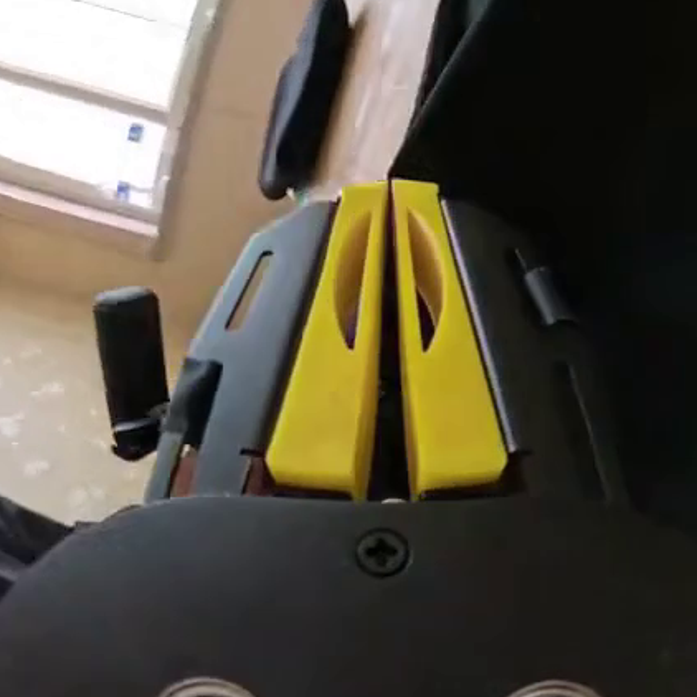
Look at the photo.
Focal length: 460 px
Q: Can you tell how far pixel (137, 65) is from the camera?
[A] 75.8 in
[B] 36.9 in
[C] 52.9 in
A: C
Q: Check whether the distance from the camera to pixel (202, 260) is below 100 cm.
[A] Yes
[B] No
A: B
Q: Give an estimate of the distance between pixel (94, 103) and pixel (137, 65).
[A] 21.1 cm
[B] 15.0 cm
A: A
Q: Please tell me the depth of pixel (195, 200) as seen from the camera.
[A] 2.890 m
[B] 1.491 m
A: B
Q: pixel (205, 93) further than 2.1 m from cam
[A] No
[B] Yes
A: A
